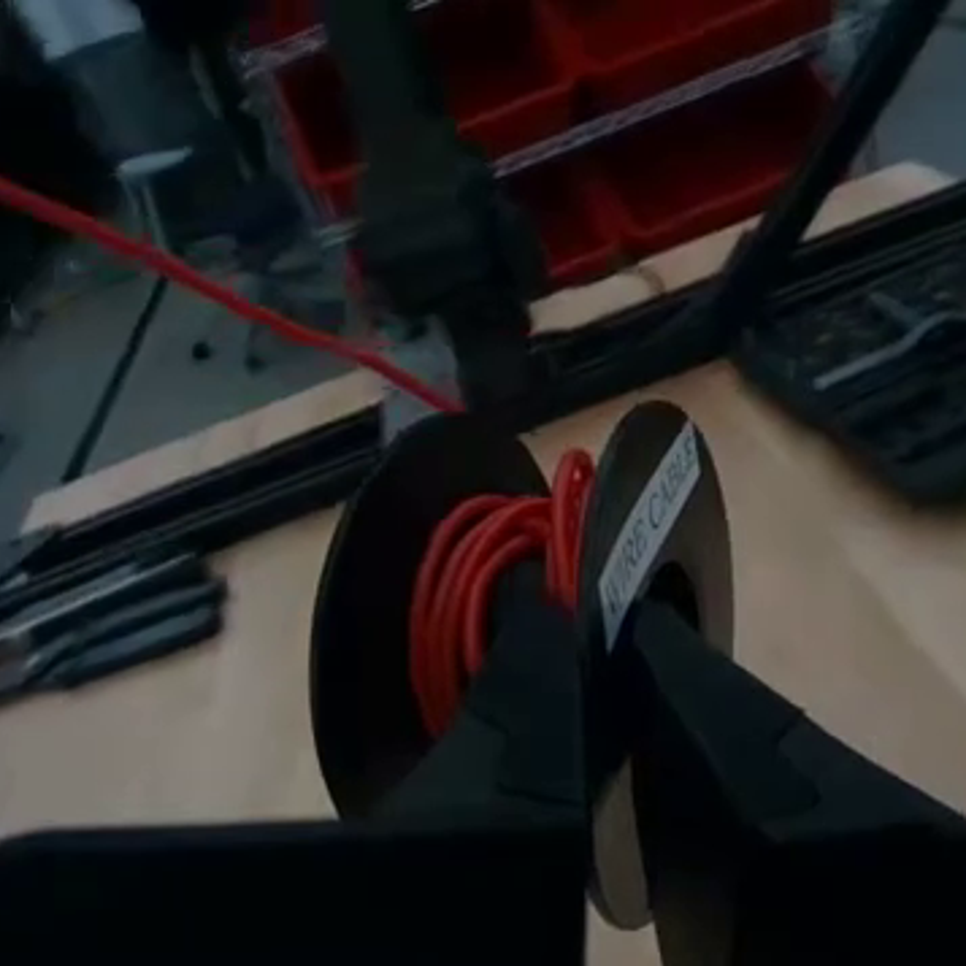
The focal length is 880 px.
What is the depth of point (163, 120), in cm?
295.3
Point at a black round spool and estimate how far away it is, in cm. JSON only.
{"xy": [450, 461], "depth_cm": 13.4}
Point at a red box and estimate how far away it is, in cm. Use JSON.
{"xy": [696, 166], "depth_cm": 197.2}
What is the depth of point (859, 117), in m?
0.484
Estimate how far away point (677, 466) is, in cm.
12.9
